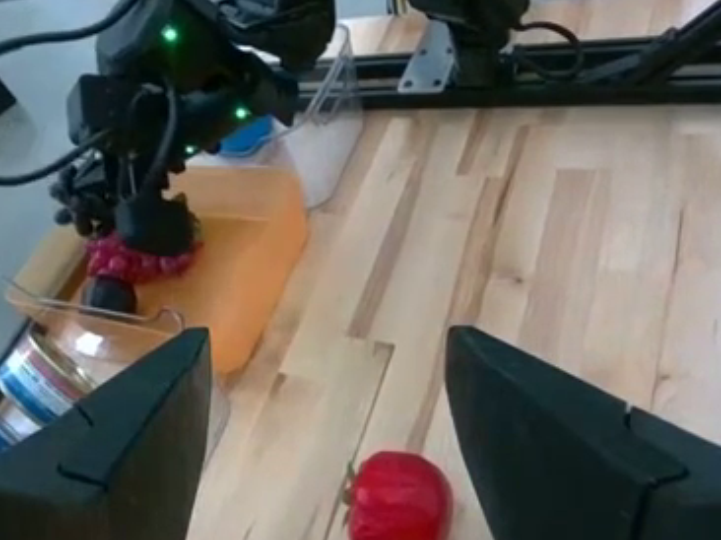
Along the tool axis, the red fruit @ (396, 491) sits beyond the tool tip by 0.200 metres.
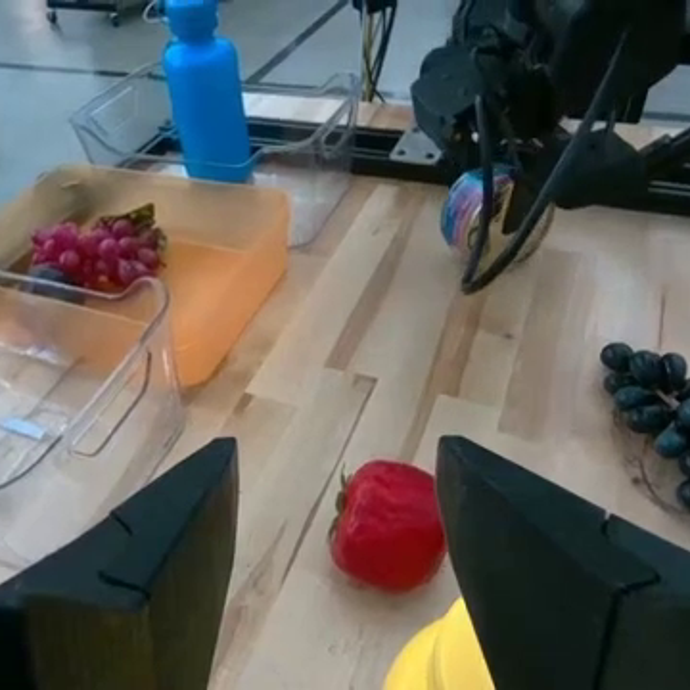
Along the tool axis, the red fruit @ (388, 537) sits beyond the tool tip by 0.160 metres.
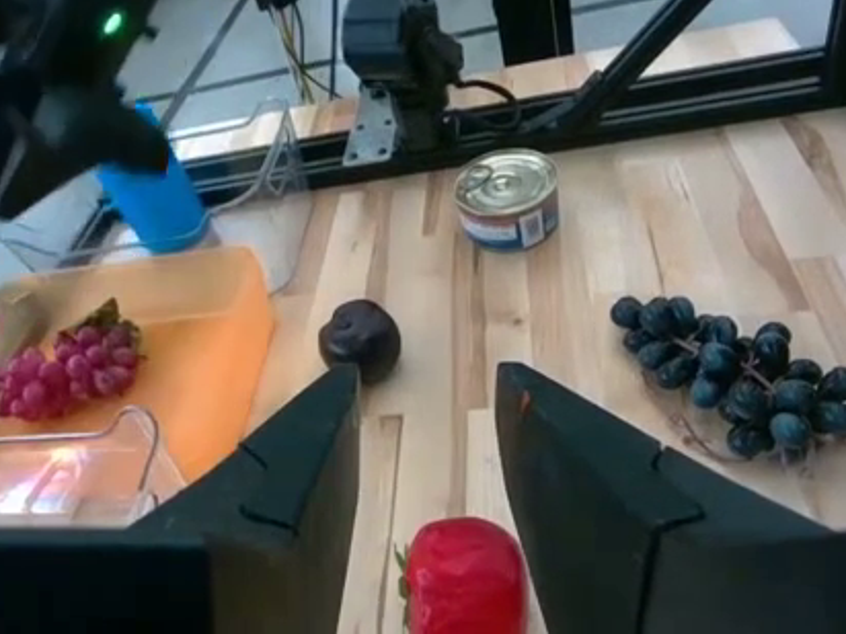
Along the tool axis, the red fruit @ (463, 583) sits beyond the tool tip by 0.139 metres.
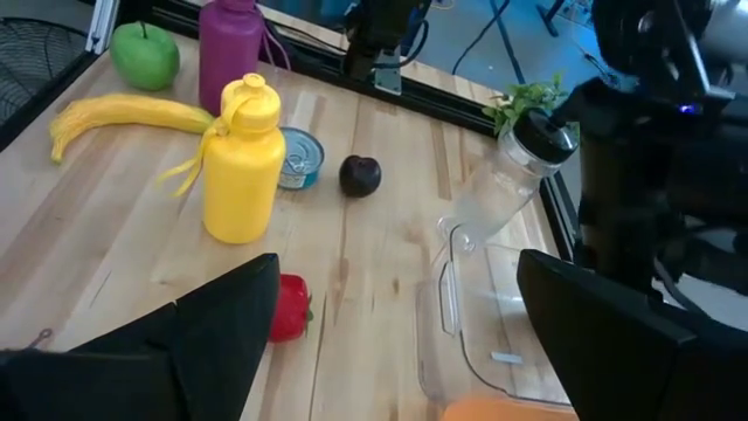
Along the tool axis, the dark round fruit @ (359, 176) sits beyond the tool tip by 0.381 metres.
